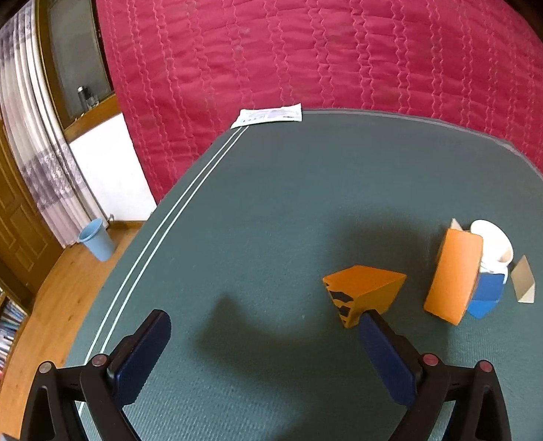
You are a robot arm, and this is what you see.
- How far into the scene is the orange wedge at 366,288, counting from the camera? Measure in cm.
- 10.4 centimetres
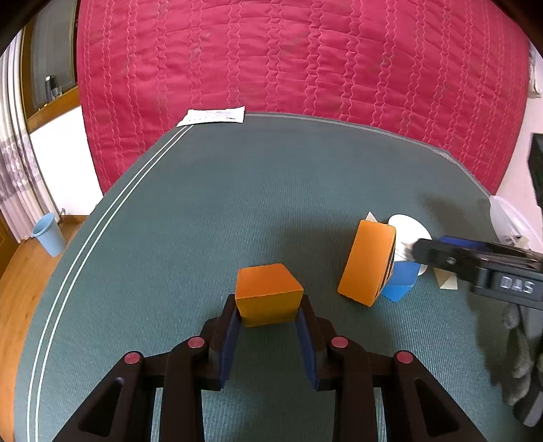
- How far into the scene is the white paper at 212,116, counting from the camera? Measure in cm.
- 44.9 centimetres
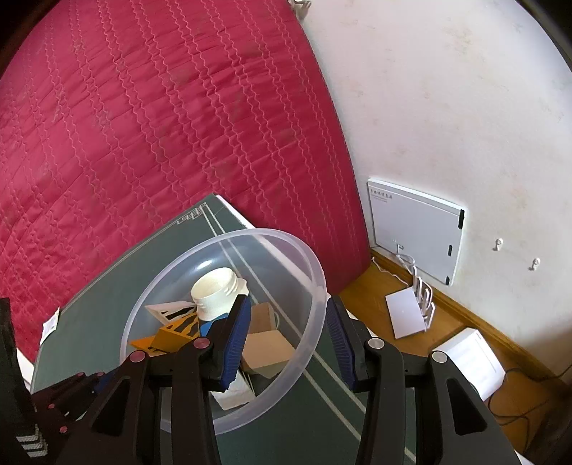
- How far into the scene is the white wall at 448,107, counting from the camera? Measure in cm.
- 36.4 centimetres
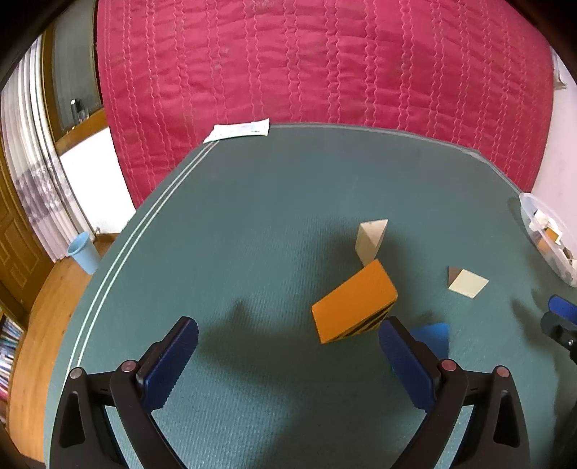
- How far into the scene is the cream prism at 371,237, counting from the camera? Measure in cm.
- 15.8 centimetres
